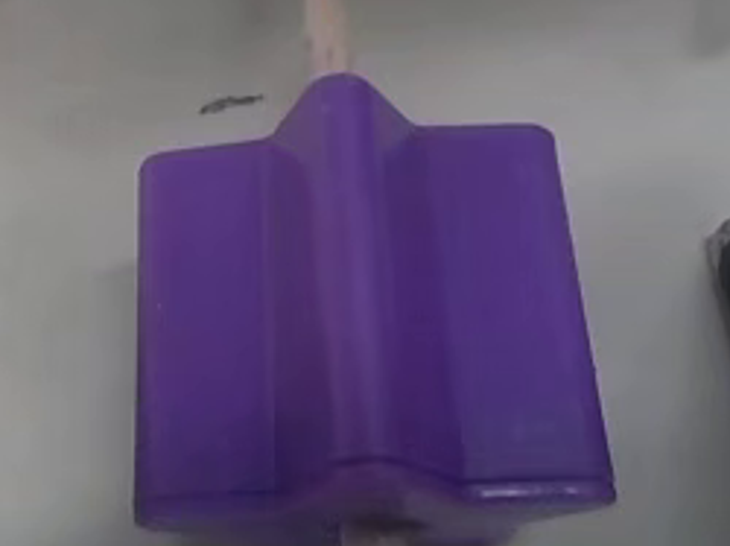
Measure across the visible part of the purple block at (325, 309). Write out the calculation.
Real span ≈ 3.1 cm
Edge pixels: (141, 309), (579, 309)
Span in the image = 579 - 141 = 438 px
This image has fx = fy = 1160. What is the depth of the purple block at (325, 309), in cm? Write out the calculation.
Depth = focal length × real span / span in the image = 1160 × 3.1 / 438 = 8.2 cm
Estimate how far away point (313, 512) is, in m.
0.077
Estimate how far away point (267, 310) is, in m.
0.084
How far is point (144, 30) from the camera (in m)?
0.120
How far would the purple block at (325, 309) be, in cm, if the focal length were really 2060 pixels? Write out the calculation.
Depth = focal length × real span / span in the image = 2060 × 3.1 / 438 = 14.6 cm
